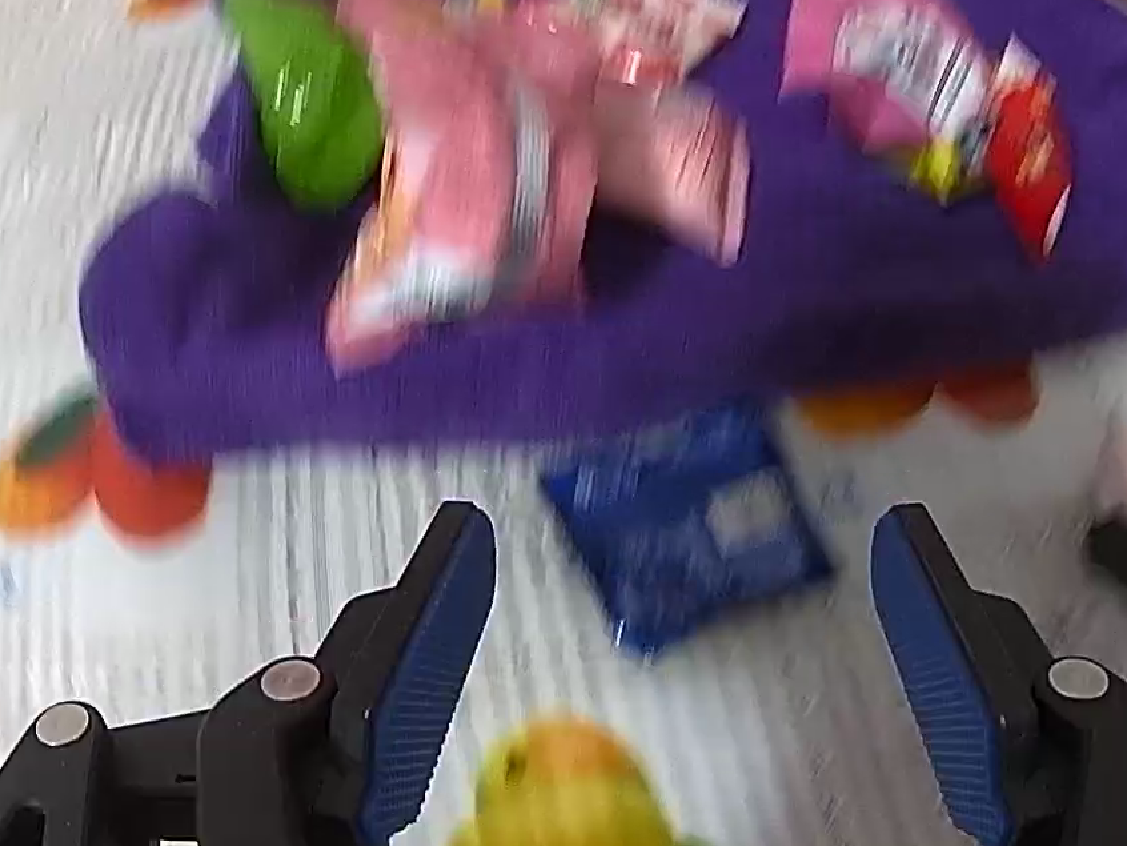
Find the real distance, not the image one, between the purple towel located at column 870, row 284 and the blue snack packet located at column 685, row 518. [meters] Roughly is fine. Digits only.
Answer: 0.08
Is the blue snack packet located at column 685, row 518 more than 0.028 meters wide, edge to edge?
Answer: yes
